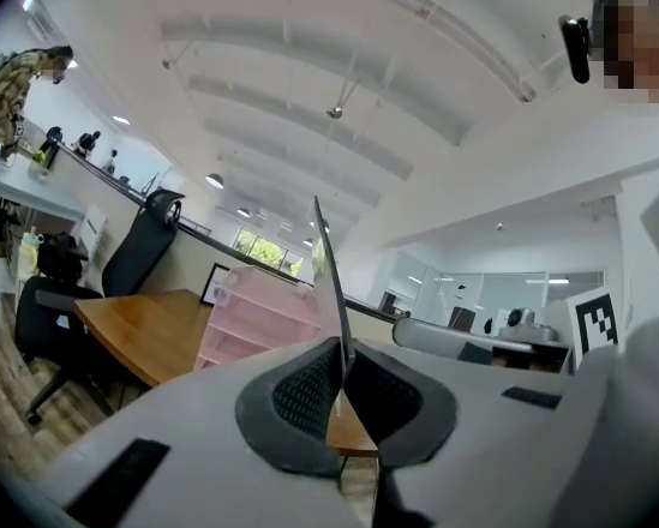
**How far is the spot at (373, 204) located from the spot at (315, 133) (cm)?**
242.9 centimetres

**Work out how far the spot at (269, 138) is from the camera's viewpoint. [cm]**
380.7 centimetres

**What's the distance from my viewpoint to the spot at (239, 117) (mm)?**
3274 millimetres

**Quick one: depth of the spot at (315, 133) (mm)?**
3240 millimetres

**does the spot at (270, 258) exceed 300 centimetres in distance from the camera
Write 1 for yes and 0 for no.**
1

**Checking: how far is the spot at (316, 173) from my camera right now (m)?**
4.488 metres

